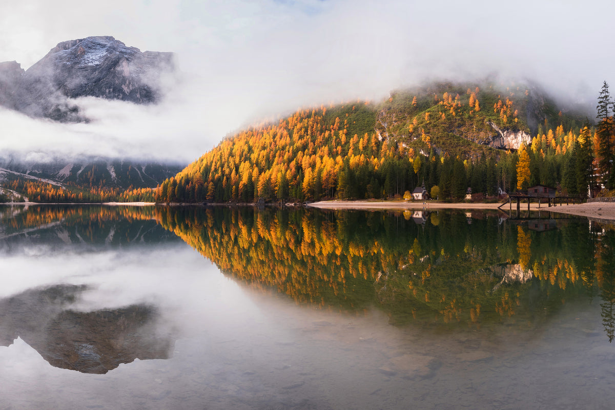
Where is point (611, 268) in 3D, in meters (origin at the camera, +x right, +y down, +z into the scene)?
(14.70, 3.09, 17.70)

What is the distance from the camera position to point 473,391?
265 inches

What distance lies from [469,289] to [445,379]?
25.8 ft

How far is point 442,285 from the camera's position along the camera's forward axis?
14.9 meters

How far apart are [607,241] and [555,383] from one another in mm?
27260

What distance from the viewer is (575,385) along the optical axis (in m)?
6.91

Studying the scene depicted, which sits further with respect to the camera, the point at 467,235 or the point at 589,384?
the point at 467,235

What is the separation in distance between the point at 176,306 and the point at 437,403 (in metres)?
9.35

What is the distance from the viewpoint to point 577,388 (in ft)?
22.3

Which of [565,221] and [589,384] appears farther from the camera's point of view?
[565,221]

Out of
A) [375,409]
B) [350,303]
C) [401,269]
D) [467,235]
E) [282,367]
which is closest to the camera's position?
[375,409]

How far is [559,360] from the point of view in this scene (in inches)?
315

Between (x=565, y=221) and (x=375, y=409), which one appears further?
(x=565, y=221)

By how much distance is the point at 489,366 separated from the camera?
7762mm

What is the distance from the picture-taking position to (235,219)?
64125 millimetres

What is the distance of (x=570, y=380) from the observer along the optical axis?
23.4ft

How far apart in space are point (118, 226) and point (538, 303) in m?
49.1

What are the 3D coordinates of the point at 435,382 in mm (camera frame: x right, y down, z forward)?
(2490, 3444, 7094)

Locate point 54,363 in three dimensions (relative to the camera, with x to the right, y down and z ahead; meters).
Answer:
(-5.76, 3.62, 8.34)

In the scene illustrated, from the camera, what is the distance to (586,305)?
39.4 feet

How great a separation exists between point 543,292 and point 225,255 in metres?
17.3

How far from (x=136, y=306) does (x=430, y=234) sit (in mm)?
27281

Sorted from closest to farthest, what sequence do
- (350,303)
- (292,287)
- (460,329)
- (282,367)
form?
1. (282,367)
2. (460,329)
3. (350,303)
4. (292,287)
